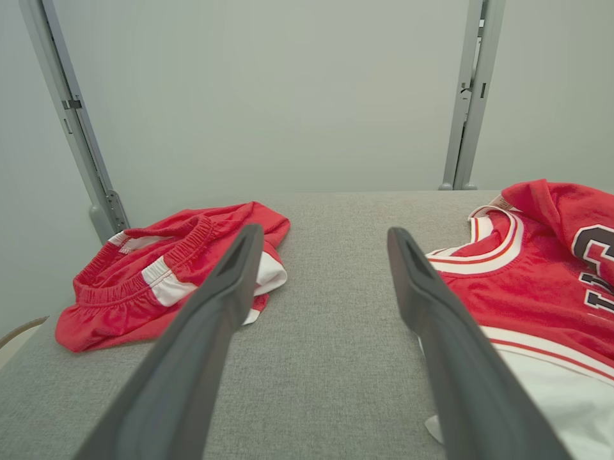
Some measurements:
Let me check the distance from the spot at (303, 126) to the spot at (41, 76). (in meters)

0.581 meters

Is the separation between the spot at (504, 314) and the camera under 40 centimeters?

Yep

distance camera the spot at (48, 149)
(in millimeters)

666 millimeters

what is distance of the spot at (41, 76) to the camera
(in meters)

0.640 meters

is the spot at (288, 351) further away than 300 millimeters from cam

Nope

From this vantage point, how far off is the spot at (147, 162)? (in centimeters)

87.7 centimeters

